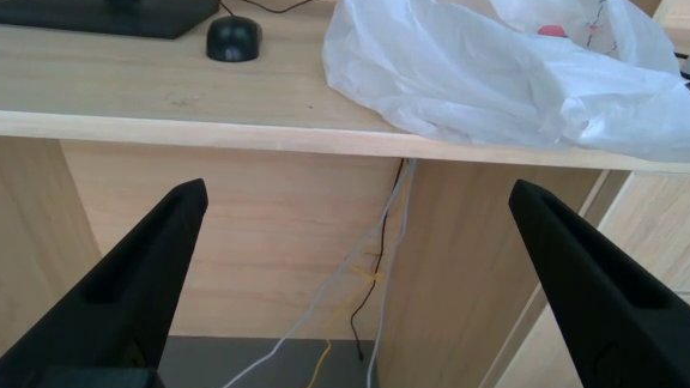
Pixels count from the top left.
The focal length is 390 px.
Question: Please tell me the depth of the point at (331, 43) as seen from the camera. I need it in inches.
Answer: 12.5 in

Question: distance camera the point at (556, 78)
I need it in inches.
Answer: 7.5 in

Question: What's the distance from my viewpoint to the point at (486, 1)? I need it in inches.
Answer: 17.2 in

Question: farther from camera: the point at (209, 376) than the point at (189, 205)? (yes/no)
Answer: yes

